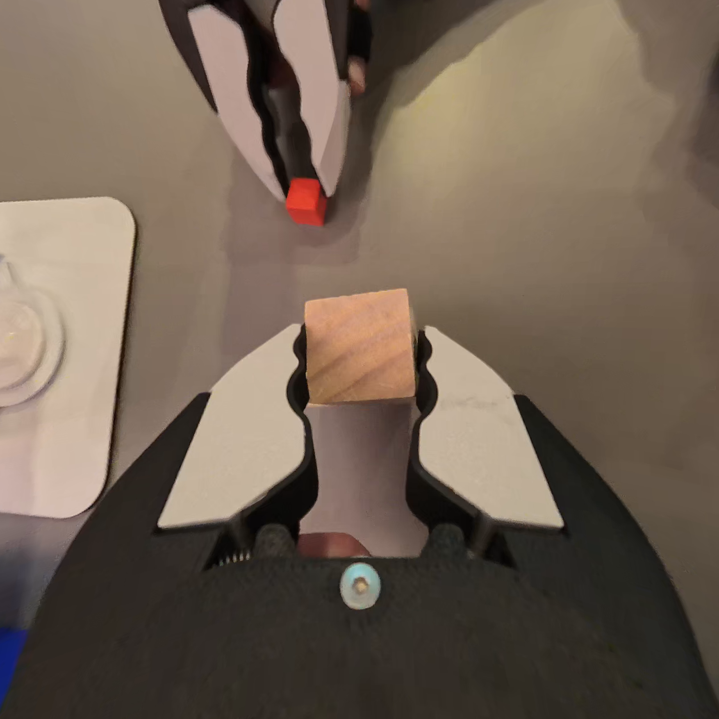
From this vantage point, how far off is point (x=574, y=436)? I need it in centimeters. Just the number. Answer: 18.6
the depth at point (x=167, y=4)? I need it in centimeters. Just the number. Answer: 16.1
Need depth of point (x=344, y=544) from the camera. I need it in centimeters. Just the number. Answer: 19.6
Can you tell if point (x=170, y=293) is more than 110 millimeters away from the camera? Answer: yes
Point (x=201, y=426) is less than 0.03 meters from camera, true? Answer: no
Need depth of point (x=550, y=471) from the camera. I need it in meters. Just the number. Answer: 0.070
